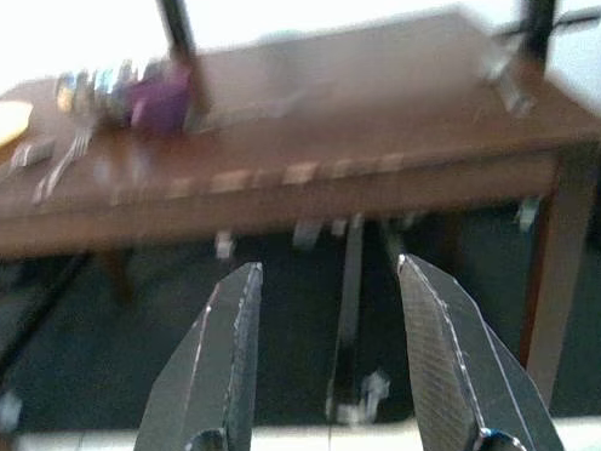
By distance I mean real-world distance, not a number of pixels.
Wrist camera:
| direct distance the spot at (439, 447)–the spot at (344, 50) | 806 mm. |
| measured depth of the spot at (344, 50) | 816 mm. |
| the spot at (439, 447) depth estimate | 81 mm. |
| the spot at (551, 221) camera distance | 521 mm. |
